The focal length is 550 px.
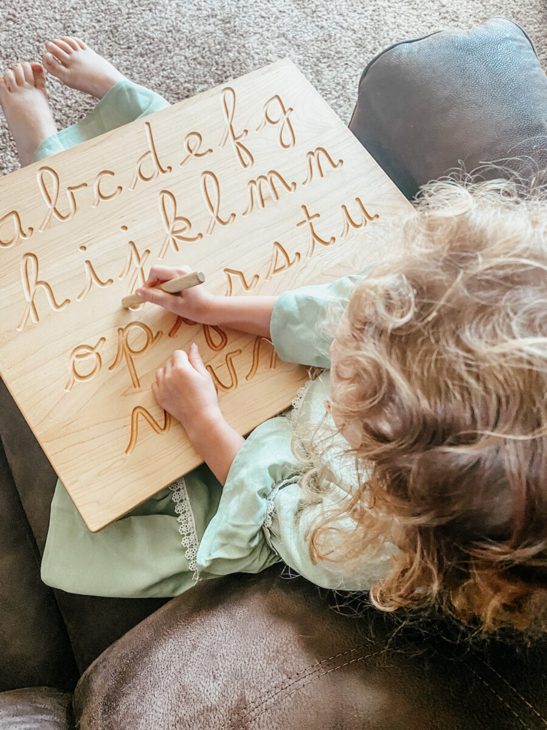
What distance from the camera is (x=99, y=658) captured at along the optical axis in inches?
22.9

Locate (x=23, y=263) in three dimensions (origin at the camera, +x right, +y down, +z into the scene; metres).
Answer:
(-0.29, -0.12, 0.64)

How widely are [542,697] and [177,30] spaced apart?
1.28 meters

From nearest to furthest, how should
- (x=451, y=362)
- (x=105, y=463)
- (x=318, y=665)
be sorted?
1. (x=451, y=362)
2. (x=318, y=665)
3. (x=105, y=463)

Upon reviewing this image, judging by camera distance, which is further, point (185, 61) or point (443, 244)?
point (185, 61)

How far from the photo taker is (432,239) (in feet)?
1.49

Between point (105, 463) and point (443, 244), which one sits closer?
point (443, 244)

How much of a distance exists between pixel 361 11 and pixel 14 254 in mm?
1021

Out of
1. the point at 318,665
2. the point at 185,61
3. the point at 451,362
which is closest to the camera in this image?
the point at 451,362

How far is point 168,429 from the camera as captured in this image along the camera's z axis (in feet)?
2.02

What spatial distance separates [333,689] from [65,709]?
0.31 metres

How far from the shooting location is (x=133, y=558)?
645 mm

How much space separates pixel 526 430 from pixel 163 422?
0.39 meters

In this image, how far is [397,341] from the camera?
42 centimetres

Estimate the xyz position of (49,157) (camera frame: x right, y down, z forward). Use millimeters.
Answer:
(-282, -260, 687)

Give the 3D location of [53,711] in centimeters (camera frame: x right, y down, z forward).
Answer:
(-23, 36, 57)

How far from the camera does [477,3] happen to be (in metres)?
1.26

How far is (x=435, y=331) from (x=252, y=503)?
313 mm

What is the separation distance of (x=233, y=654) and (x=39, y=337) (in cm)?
39

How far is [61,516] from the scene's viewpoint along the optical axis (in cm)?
65

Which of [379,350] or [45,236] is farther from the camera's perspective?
[45,236]

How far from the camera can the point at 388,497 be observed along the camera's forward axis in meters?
0.44

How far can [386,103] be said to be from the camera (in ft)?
2.40
